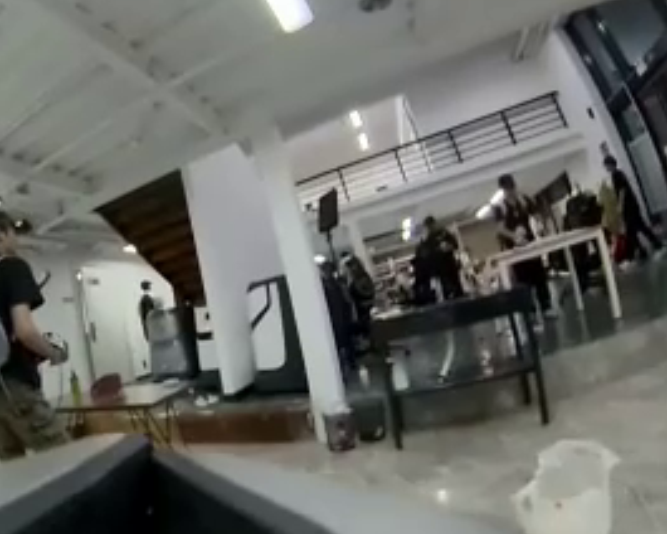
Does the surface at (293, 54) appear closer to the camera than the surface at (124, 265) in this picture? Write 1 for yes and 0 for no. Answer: 1
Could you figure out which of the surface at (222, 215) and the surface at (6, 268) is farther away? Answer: The surface at (222, 215)
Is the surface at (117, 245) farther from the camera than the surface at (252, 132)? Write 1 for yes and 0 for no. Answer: 1
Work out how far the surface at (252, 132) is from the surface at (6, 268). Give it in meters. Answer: 2.45 m
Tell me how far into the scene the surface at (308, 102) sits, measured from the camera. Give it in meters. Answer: 3.14 m
